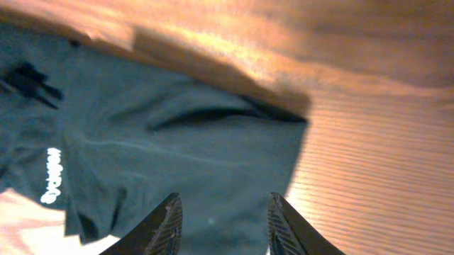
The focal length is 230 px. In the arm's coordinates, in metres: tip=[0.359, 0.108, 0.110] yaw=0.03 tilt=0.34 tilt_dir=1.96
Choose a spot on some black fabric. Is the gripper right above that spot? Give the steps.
Black fabric: pixel (154, 135)
Where the gripper would land: (241, 149)
Error right in the image ≈ -0.085 m
Error up in the image ≈ 0.011 m
Image right, in the arm's axes = (cos(yaw), sin(yaw)) = (cos(0.03), sin(0.03)) = (1.000, 0.030)
Image up, in the arm's axes = (-sin(yaw), cos(yaw)) = (-0.030, 1.000)
Move = error right × image right + error up × image up = -0.085 × (1.000, 0.030) + 0.011 × (-0.030, 1.000) = (-0.085, 0.008) m
New position = tip + move = (0.359, 0.108) + (-0.085, 0.008) = (0.274, 0.116) m
Length of the move = √((-0.085)² + 0.008²) = 0.085 m
Lined up (within 0.02 m)? 0.085 ≥ 0.02, so no
